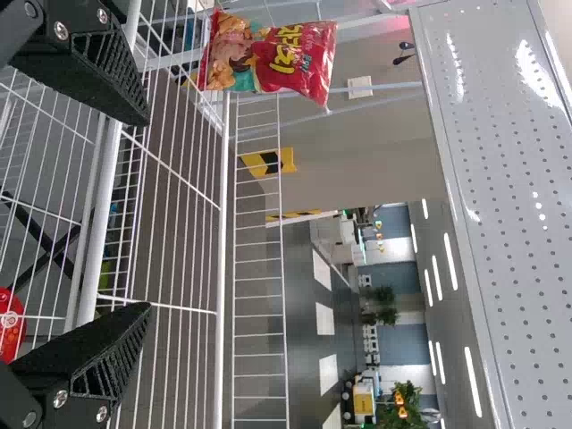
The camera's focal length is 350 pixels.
What's the distance from my viewpoint to the bag at x=268, y=55? Answer: 551 millimetres
Find the depth of point x=367, y=164. Answer: 1804 millimetres
Of point x=506, y=95 and point x=412, y=194, which has the smaller depth? Answer: Point x=506, y=95
From where this photo was taken, how far away is point x=511, y=210? Answer: 466 millimetres
Nearer to camera: point x=404, y=132, or point x=511, y=32? Answer: Point x=511, y=32
Let me know the depth of point x=421, y=70. Answer: 572 millimetres
